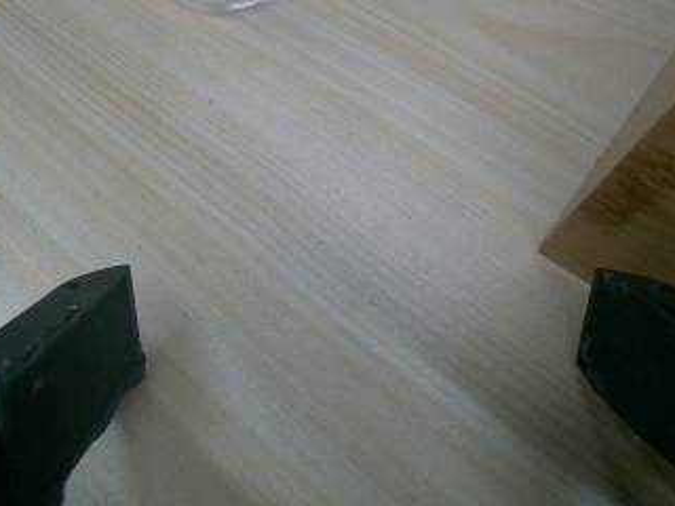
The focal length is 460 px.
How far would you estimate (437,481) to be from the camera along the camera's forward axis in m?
0.089

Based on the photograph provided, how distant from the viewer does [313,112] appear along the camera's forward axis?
0.421ft

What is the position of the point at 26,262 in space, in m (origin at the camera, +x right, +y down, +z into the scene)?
(-0.074, 0.002, 0.105)

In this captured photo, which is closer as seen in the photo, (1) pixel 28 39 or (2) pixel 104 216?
(2) pixel 104 216

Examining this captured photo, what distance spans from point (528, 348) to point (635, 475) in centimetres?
3.0

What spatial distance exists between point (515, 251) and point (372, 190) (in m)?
0.038

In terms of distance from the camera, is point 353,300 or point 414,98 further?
point 414,98

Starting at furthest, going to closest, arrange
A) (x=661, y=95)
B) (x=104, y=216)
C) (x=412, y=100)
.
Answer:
1. (x=412, y=100)
2. (x=104, y=216)
3. (x=661, y=95)

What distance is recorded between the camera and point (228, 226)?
4.39 inches

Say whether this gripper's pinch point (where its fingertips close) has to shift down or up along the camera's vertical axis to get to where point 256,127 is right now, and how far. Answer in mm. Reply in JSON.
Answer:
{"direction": "up", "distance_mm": 41}

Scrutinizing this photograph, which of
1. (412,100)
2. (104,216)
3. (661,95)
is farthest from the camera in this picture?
(412,100)

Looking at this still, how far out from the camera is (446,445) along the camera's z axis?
0.092 metres

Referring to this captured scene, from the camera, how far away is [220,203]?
114 millimetres

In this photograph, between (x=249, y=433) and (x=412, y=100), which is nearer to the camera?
(x=249, y=433)

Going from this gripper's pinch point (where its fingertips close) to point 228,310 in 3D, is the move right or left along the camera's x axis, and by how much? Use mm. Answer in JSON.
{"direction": "left", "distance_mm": 28}

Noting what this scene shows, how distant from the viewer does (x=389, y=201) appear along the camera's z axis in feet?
0.381

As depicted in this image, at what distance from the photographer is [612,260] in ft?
0.321

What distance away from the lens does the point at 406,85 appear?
13.4cm

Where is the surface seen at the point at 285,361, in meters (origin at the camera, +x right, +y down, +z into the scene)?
(-0.011, 0.023, 0.098)

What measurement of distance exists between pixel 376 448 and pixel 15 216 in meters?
0.102

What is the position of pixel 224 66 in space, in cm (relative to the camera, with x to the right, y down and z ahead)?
(-3.4, -5.6, 13.5)

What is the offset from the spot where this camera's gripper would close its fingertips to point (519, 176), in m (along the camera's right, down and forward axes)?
(0.043, -0.026, 0.008)

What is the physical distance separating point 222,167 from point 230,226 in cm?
1.8

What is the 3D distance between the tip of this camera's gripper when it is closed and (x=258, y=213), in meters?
0.029

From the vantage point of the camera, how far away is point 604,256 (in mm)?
99
